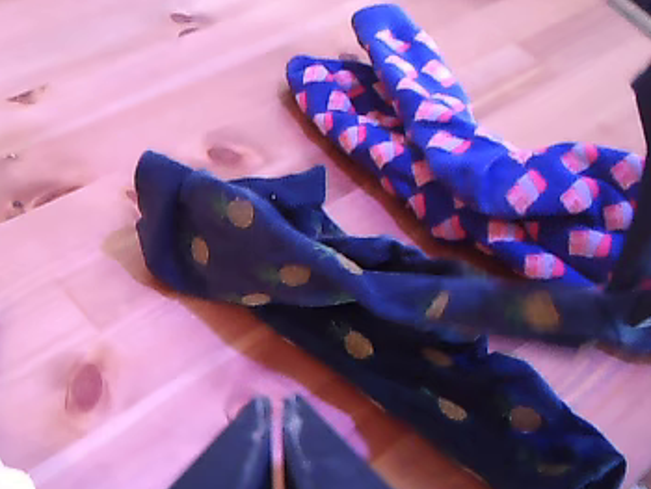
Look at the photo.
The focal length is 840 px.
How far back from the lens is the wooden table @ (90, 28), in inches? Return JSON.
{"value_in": 23.4}
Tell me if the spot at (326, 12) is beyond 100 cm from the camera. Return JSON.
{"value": false}
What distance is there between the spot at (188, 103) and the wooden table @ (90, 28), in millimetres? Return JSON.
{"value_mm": 103}
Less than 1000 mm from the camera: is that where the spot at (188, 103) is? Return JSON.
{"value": true}
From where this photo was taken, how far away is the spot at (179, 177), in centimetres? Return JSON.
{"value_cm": 41.3}
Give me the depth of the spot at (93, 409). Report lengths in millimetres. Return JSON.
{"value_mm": 399}
